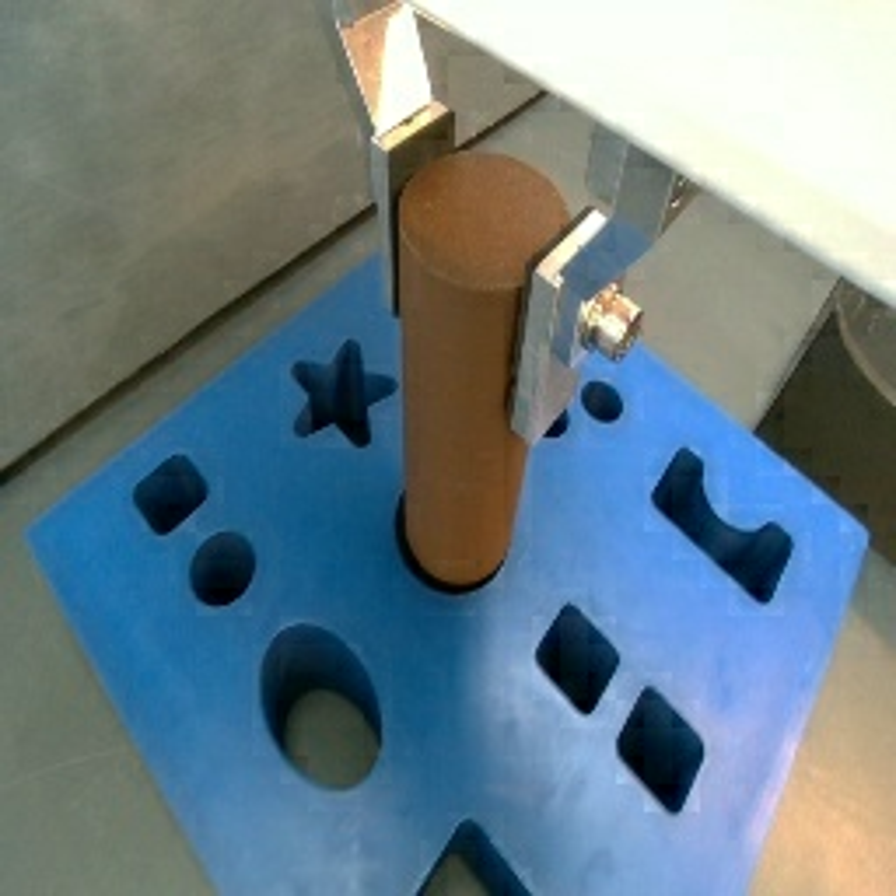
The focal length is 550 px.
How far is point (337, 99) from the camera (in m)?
0.346
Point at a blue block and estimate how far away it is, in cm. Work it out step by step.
Location: (624, 708)
Endpoints: (59, 503), (798, 733)
Apparent size = √((798 − 59)² + (733 − 503)²) = 774 px
Physical size ≈ 26.3 cm
Depth = focal length × physical size ÷ apparent size = 550 × 26.3 ÷ 774 = 18.7 cm
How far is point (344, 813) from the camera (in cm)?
15.8
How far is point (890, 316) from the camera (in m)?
0.313
